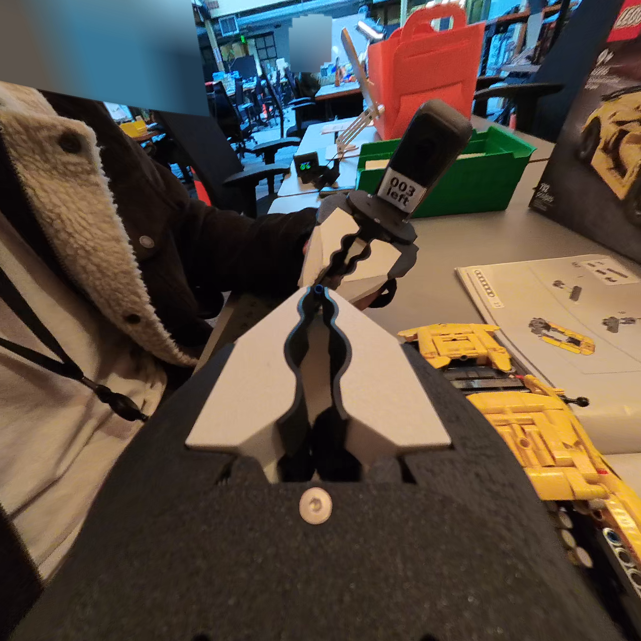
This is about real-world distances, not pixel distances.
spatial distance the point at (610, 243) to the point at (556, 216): 9.6 cm
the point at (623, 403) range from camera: 20.6 cm
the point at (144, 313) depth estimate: 28.0 cm
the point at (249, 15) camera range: 458.9 cm
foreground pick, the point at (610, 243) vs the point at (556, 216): The point at (610, 243)
